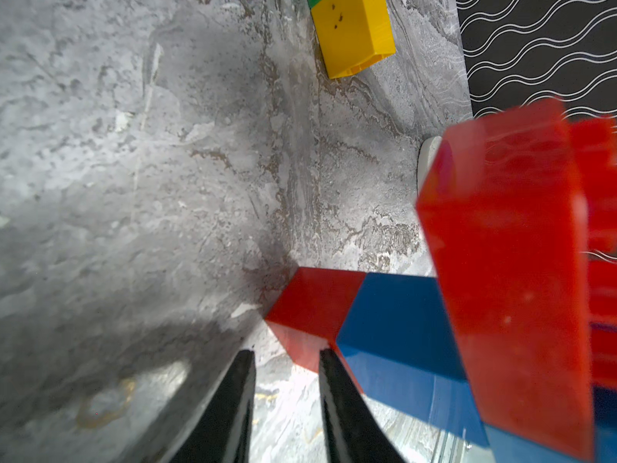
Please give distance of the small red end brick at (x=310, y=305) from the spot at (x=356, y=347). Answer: 3 centimetres
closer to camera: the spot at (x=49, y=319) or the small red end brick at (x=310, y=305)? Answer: The spot at (x=49, y=319)
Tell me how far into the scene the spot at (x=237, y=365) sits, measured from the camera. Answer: 8 centimetres
